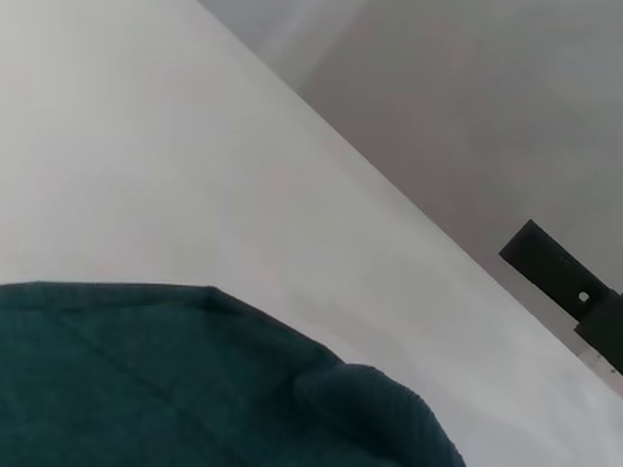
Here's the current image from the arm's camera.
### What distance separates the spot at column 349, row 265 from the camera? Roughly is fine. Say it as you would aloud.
two feet

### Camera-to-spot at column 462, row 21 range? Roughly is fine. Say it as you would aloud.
five feet

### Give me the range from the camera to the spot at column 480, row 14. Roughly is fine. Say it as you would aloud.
five feet

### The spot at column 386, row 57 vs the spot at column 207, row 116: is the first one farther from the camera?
yep

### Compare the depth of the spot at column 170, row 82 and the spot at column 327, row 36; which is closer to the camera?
the spot at column 170, row 82

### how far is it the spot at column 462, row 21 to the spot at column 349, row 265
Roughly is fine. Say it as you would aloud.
three feet

